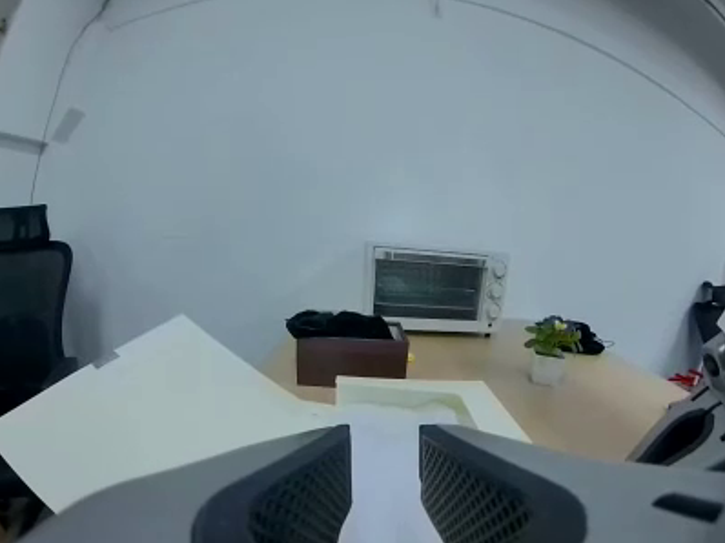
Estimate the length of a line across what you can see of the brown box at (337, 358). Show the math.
Physical size ≈ 19.6 cm
Endpoints: (297, 364), (407, 350)
Size in the image = √((407 − 297)² + (364 − 350)²) = 111 px
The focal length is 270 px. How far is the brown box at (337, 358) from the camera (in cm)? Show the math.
Depth = focal length × physical size / size in the image = 270 × 19.6 / 111 = 47.7 cm
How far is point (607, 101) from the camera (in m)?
0.928
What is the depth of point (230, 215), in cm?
94.2
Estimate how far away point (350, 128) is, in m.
0.910
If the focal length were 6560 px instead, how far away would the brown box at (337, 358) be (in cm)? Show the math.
Depth = focal length × physical size / size in the image = 6560 × 19.6 / 111 = 1158.3 cm
